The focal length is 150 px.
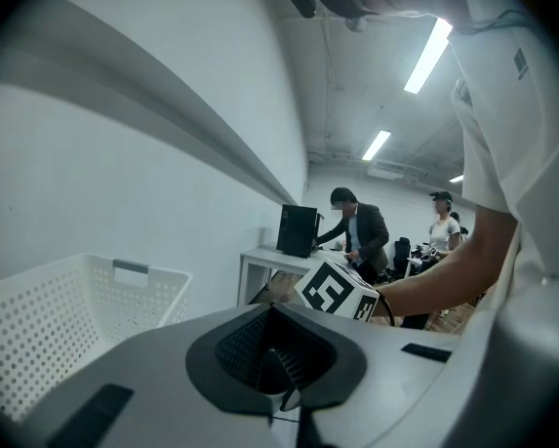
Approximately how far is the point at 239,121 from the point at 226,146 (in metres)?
0.192

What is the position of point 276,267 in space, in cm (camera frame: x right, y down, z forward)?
(-2.2, 35.9, 117.2)

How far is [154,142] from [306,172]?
3.808 m

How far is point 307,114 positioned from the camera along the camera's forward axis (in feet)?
7.545

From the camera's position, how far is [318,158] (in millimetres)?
3890

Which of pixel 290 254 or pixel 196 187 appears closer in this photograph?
pixel 196 187

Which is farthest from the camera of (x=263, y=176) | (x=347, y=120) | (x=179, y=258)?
(x=347, y=120)

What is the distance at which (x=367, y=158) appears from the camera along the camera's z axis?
289.0 centimetres

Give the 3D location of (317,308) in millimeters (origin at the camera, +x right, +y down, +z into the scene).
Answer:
(46, 101, 159)

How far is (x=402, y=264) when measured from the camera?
10.310 ft

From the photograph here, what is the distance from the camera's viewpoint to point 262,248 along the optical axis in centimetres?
158.4

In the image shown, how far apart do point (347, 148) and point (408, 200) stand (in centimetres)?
237.7

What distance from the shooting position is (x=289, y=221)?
1.431m

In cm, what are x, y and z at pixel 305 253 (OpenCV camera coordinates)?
(25.9, 28.7, 142.2)

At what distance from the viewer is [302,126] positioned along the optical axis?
244.9 centimetres

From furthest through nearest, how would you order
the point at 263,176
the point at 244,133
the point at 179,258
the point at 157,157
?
the point at 263,176
the point at 244,133
the point at 179,258
the point at 157,157

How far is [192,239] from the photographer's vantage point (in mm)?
670

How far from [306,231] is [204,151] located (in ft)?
3.549

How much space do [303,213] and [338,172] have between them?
3400 mm

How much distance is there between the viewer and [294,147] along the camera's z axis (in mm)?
1951

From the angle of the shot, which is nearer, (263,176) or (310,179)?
(263,176)

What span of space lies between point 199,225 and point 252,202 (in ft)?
2.101

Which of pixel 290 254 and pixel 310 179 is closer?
pixel 290 254
